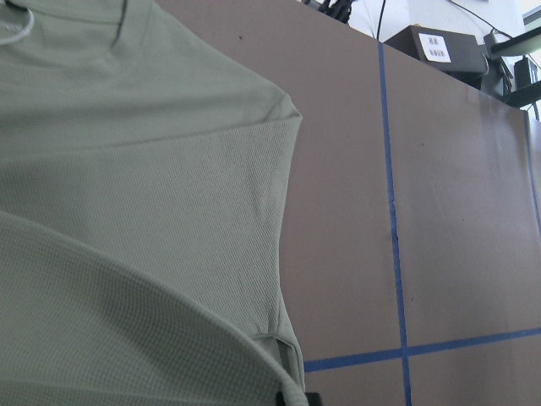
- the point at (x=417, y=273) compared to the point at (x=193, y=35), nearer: The point at (x=193, y=35)
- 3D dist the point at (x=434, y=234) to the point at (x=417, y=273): 2.7 inches
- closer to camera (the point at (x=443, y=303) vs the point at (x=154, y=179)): The point at (x=154, y=179)
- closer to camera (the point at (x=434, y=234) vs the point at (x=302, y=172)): The point at (x=302, y=172)
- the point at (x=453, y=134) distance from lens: 23.4 inches
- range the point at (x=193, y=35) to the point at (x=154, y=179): 5.9 inches
